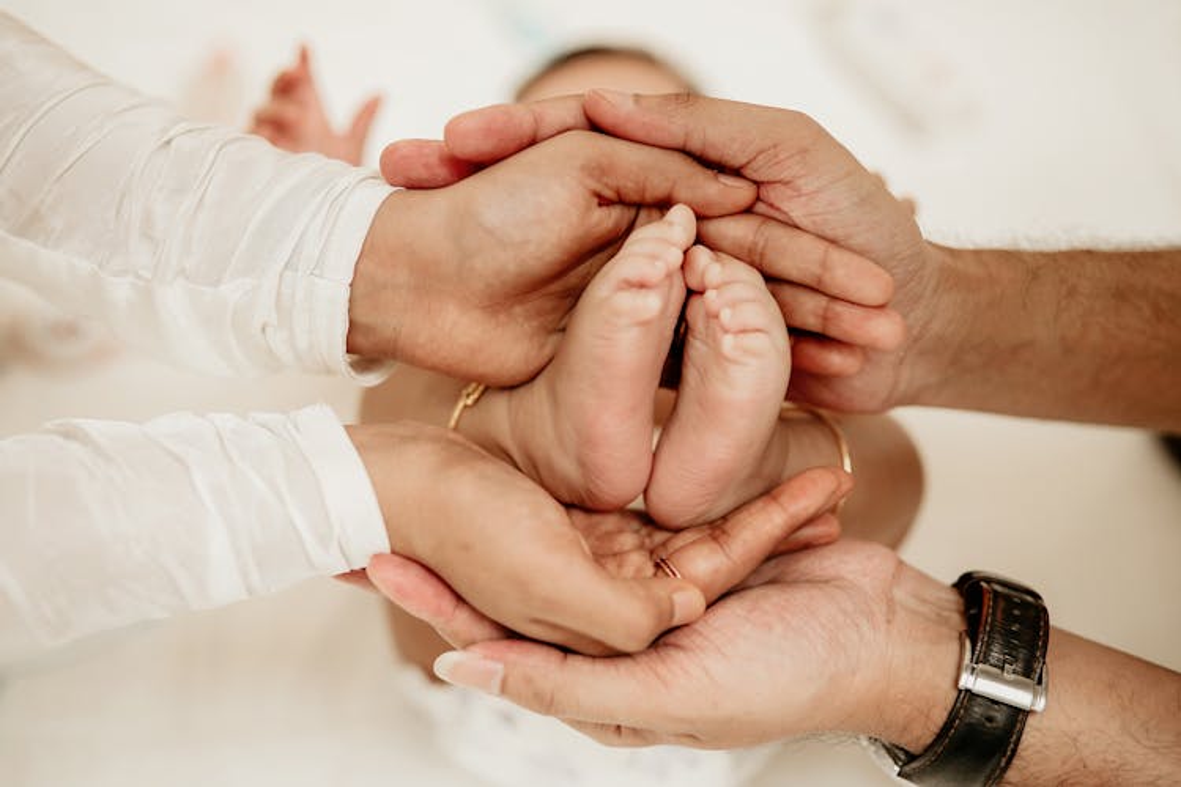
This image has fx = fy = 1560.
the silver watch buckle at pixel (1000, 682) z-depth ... 40.1 centimeters
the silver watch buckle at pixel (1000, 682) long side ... 2.4 centimeters
